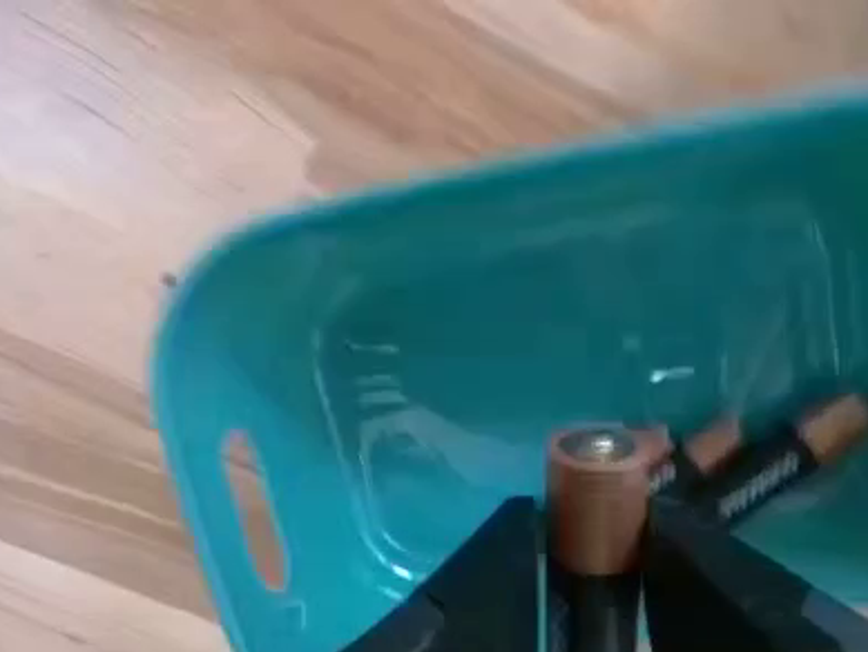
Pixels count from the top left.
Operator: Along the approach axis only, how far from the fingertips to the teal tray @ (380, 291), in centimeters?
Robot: 7.5 cm
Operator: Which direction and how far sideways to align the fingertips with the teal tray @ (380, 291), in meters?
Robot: 0.047 m left
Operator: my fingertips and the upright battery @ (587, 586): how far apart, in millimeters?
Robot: 16 mm
